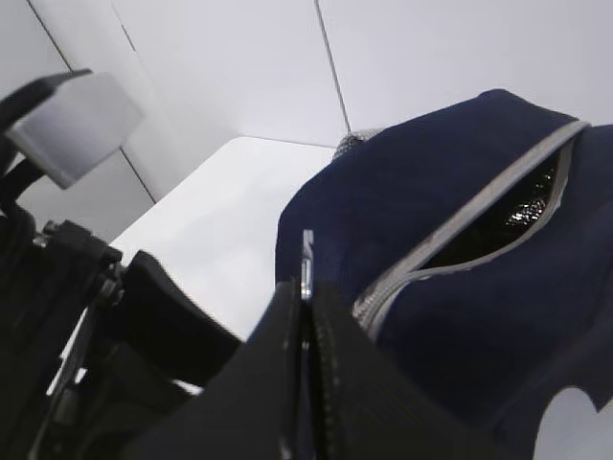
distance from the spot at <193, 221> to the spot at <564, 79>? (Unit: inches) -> about 18.9 inches
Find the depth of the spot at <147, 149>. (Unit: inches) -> about 40.8 inches
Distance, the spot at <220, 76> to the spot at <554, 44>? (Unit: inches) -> about 18.9 inches
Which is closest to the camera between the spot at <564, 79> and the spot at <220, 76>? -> the spot at <564, 79>
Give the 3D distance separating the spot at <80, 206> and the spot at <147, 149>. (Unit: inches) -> about 7.7 inches
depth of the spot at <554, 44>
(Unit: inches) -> about 17.4 inches
